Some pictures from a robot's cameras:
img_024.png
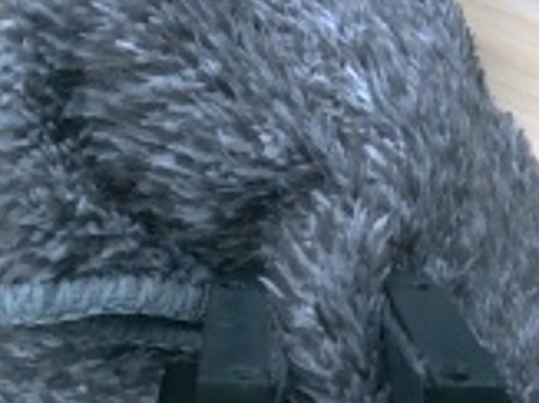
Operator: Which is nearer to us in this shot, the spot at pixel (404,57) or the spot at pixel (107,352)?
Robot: The spot at pixel (107,352)
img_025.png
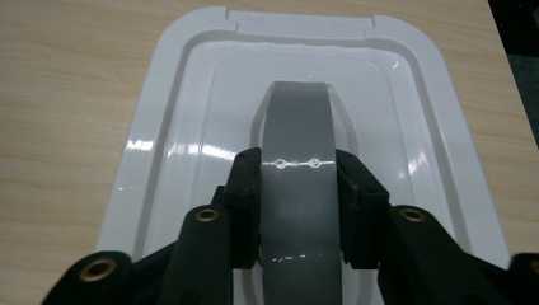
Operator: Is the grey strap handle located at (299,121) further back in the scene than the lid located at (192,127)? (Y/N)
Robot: N
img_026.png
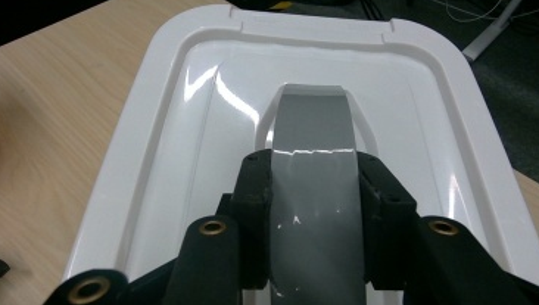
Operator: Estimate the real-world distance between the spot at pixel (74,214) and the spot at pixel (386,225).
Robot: 30.5 cm
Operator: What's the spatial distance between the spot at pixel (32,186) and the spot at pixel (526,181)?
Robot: 51.2 cm
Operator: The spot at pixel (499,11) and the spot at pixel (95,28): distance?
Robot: 201.7 cm
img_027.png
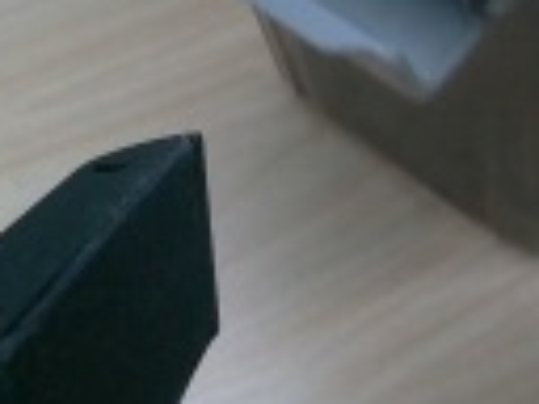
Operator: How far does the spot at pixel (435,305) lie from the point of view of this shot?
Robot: 23.8 cm
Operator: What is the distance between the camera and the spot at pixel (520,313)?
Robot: 23.1 cm
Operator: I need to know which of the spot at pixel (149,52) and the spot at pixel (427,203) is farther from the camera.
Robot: The spot at pixel (149,52)
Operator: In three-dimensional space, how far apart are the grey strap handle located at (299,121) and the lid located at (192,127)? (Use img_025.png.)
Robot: 7.3 cm
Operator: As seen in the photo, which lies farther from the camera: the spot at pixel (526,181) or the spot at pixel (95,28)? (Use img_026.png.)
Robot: The spot at pixel (95,28)
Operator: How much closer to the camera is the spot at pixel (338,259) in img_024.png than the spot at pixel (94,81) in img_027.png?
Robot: 21.5 cm
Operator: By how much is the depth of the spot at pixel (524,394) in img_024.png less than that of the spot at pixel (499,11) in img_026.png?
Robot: 156.7 cm
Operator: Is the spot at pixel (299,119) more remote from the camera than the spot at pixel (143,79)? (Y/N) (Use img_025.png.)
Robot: N
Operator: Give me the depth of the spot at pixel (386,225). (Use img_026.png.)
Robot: 7.5 cm
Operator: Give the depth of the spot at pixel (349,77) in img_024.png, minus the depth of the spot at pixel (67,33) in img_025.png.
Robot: -7.0 cm
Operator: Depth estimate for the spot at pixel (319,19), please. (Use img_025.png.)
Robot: 18.5 cm
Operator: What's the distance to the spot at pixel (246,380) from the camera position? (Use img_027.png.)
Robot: 23.8 cm
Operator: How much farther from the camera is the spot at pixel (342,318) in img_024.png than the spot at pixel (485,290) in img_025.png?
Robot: 4.0 cm
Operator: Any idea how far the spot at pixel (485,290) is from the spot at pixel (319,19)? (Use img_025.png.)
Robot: 17.8 cm
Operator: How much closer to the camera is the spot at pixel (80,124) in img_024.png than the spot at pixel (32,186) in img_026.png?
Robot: 21.7 cm
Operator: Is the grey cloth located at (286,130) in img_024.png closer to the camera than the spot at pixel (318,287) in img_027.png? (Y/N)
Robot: Y
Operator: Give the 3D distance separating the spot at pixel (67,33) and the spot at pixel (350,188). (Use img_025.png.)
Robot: 19.9 cm
